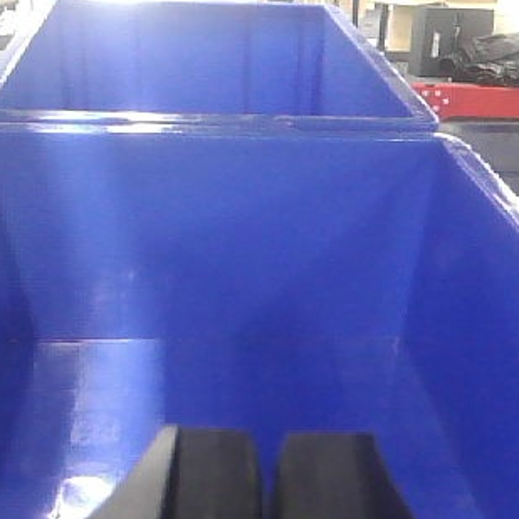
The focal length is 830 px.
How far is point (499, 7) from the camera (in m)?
2.785
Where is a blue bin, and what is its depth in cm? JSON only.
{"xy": [163, 61], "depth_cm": 98.5}
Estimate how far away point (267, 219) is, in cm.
59.6
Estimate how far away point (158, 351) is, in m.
0.619
